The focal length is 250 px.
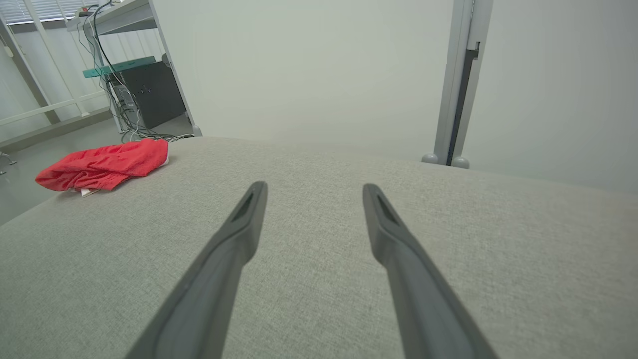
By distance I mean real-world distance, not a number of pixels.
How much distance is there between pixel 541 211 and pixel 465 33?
1.333ft

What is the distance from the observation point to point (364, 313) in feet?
0.580

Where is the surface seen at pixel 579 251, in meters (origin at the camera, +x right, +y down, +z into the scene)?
(0.229, 0.066, 0.200)

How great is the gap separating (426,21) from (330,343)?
0.595 metres

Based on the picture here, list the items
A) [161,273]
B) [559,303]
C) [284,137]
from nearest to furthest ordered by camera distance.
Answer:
[559,303]
[161,273]
[284,137]

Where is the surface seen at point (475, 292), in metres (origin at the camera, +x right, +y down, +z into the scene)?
(0.119, 0.088, 0.179)

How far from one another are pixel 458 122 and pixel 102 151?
0.771m

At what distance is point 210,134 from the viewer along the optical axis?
106.8cm

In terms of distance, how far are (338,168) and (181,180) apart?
25.1 cm

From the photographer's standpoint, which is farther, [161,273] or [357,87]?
[357,87]

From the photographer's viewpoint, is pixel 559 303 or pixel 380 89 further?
pixel 380 89

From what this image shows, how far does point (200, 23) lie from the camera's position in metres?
0.788

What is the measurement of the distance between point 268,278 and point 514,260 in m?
0.210

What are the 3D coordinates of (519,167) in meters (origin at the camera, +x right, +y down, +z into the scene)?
(0.465, -0.019, 0.548)

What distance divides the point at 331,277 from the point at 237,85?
809mm

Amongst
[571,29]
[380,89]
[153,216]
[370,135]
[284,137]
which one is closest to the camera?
[153,216]

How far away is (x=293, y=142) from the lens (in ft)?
2.791

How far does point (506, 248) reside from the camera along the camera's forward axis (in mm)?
211

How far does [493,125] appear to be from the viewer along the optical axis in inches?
21.09

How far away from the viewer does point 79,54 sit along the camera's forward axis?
7.206 feet

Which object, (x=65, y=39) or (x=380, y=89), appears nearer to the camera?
(x=380, y=89)

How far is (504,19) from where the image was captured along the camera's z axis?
440 mm

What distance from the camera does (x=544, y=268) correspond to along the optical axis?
0.622 feet
